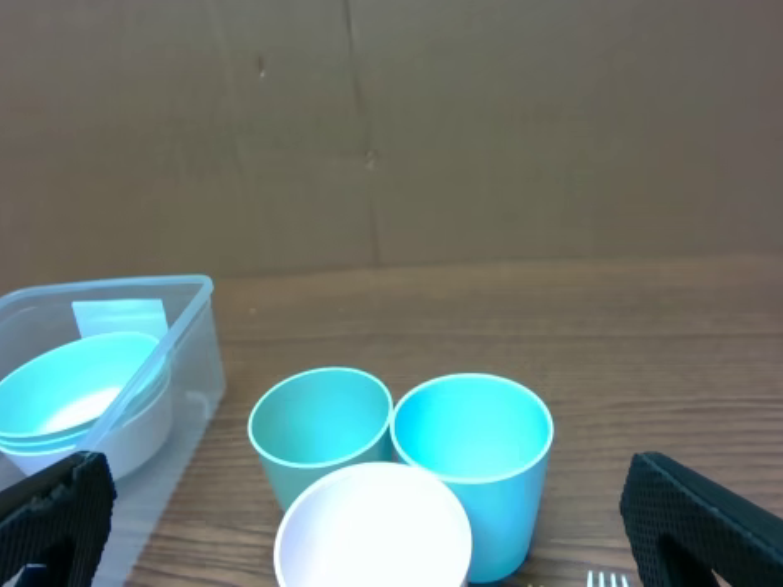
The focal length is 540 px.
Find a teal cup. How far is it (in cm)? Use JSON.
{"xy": [473, 422], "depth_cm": 29.5}
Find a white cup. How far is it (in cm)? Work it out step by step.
Pixel: (374, 529)
Endpoints: (281, 524), (468, 524)
Apparent size = 468 - 281 = 187 px
Actual size: about 7.4 cm
Depth = focal length * actual size / apparent size = 540 * 7.4 / 187 = 21.4 cm
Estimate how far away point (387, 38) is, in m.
0.524
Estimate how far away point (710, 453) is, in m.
0.328
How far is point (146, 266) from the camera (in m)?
0.690
